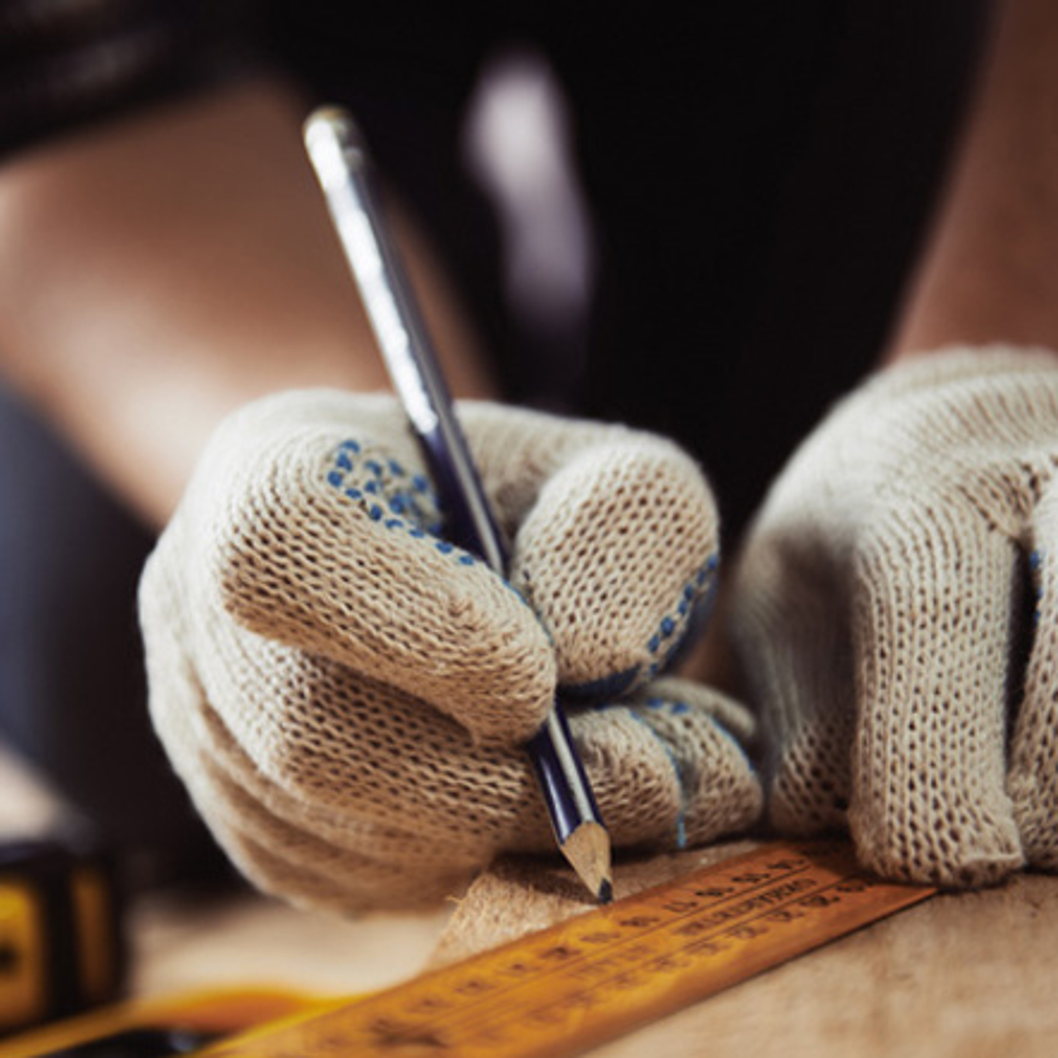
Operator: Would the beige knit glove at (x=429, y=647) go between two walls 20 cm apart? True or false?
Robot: True
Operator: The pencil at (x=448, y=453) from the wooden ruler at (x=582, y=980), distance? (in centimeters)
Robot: 10.4 cm
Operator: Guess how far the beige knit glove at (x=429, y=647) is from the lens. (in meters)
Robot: 0.361 m
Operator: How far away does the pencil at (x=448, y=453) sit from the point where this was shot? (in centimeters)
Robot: 39.5 cm
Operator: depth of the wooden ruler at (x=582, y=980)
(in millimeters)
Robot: 339 mm
